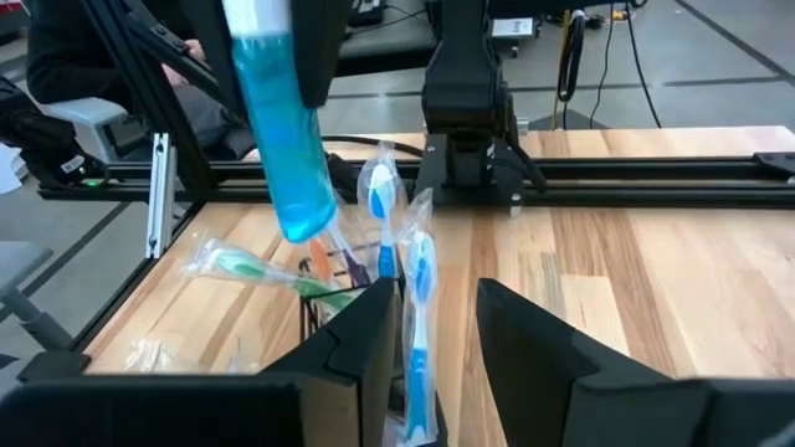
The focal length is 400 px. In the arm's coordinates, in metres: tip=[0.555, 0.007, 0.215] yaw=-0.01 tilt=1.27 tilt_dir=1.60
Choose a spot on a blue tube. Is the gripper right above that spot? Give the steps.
Blue tube: pixel (282, 119)
Spot straight below the gripper: below the image
Offset right in the image ≈ -0.043 m
Offset up in the image ≈ 0.047 m
Image right, in the arm's axes = (cos(yaw), sin(yaw)) = (cos(-0.01), sin(-0.01)) = (1.000, -0.010)
Image up, in the arm's axes = (-sin(yaw), cos(yaw)) = (0.010, 1.000)
Move = offset right × image right + offset up × image up = -0.043 × (1.000, -0.010) + 0.047 × (0.010, 1.000) = (-0.043, 0.047) m
New position = tip + move = (0.555, 0.007) + (-0.043, 0.047) = (0.512, 0.054) m
Distance to move = √((-0.043)² + 0.047²) = 0.064 m
Lined up (within 0.02 m)? 0.064 ≥ 0.02, so no
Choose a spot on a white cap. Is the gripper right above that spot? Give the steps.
White cap: pixel (257, 22)
Spot straight below the gripper: below the image
Offset right in the image ≈ -0.043 m
Offset up in the image ≈ 0.050 m
Image right, in the arm's axes = (cos(yaw), sin(yaw)) = (cos(-0.01), sin(-0.01)) = (1.000, -0.010)
Image up, in the arm's axes = (-sin(yaw), cos(yaw)) = (0.010, 1.000)
Move = offset right × image right + offset up × image up = -0.043 × (1.000, -0.010) + 0.050 × (0.010, 1.000) = (-0.042, 0.050) m
New position = tip + move = (0.555, 0.007) + (-0.042, 0.050) = (0.513, 0.057) m
Distance to move = √((-0.042)² + 0.050²) = 0.065 m
Lined up (within 0.02 m)? 0.065 ≥ 0.02, so no
